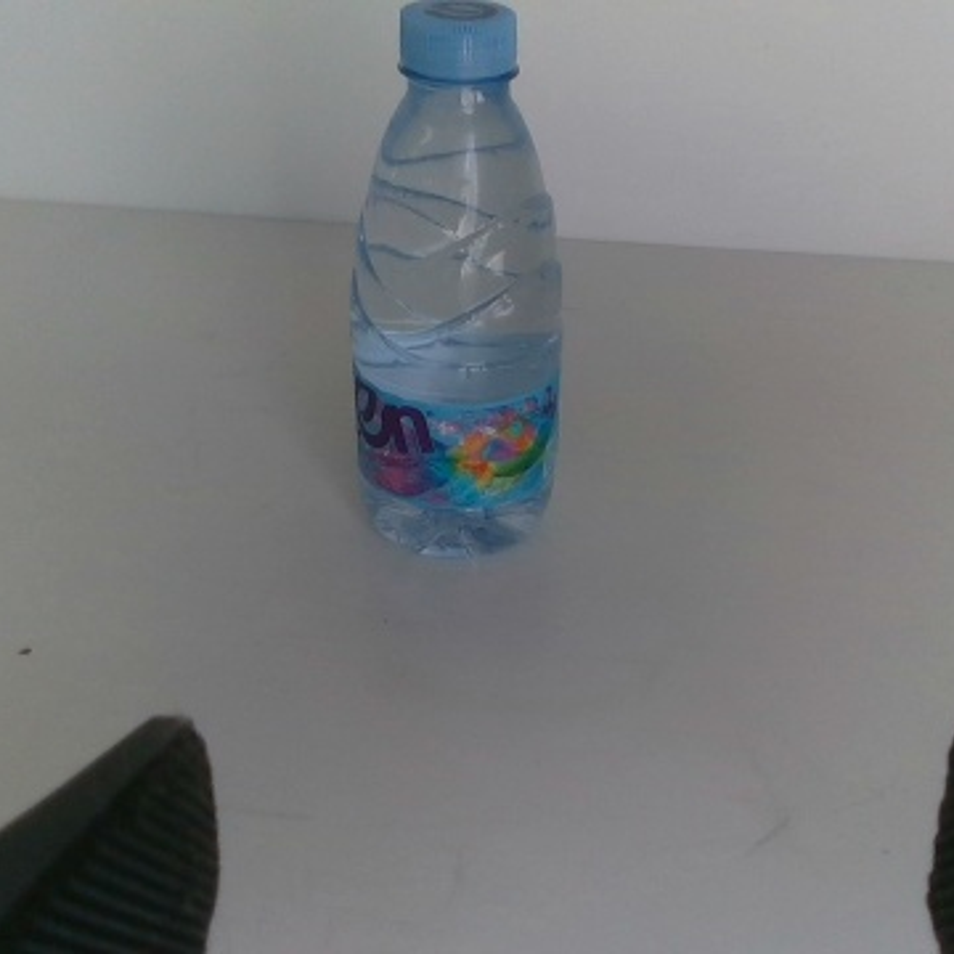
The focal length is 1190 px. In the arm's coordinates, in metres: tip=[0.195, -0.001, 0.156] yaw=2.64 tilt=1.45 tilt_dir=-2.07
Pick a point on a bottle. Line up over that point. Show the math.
Bottle: at (457, 268)
Where the gripper would land: below the image
Gap right in the image ≈ -0.025 m
Gap up in the image ≈ 0.235 m
Image right, in the arm's axes = (cos(yaw), sin(yaw)) = (cos(2.64), sin(2.64)) = (-0.877, 0.481)
Image up, in the arm's axes = (-sin(yaw), cos(yaw)) = (-0.481, -0.877)
Move = gap right × image right + gap up × image up = -0.025 × (-0.877, 0.481) + 0.235 × (-0.481, -0.877) = (-0.091, -0.218) m
Target = tip + move = (0.195, -0.001) + (-0.091, -0.218) = (0.104, -0.219) m
Distance to move = √((-0.091)² + (-0.218)²) = 0.236 m
Lined up already (within 0.02 m)? 0.236 ≥ 0.02, so no
